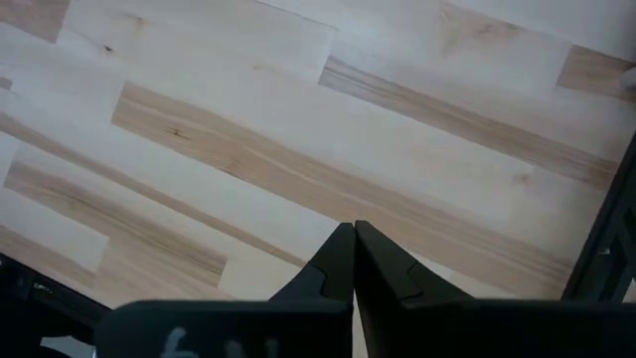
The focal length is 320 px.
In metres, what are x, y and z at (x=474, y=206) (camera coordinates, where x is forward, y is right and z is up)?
(0.226, 0.108, -0.018)

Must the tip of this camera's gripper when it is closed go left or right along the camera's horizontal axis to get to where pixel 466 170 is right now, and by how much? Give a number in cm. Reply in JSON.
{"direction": "right", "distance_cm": 9.2}

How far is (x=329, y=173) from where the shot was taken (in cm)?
24.0

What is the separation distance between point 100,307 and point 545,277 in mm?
342

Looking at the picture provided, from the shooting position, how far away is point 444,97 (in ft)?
0.750

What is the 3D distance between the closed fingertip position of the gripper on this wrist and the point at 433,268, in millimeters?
145

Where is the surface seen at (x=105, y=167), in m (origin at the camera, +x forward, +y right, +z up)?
(0.265, -0.179, 0.011)

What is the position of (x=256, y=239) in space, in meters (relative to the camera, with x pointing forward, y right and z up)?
(0.247, -0.050, -0.045)

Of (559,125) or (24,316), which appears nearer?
(559,125)

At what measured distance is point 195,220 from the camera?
0.832ft

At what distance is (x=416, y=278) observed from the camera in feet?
0.217

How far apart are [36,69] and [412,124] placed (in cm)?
31.9

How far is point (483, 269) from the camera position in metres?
0.224

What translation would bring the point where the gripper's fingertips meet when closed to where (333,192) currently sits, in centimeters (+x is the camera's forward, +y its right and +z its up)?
(13.0, -0.2, 1.0)

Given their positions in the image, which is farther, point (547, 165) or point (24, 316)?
point (24, 316)

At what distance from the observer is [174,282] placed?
256 mm

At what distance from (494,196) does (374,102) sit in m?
0.107

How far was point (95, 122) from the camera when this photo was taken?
26.6 centimetres

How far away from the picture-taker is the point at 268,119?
9.69 inches

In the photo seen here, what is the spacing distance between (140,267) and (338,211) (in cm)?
16.8

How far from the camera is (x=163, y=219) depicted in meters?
0.257

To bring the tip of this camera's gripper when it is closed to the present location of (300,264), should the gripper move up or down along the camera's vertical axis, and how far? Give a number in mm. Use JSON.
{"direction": "down", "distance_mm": 44}

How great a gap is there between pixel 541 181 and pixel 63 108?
379 millimetres

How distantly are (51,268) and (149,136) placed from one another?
0.472 ft
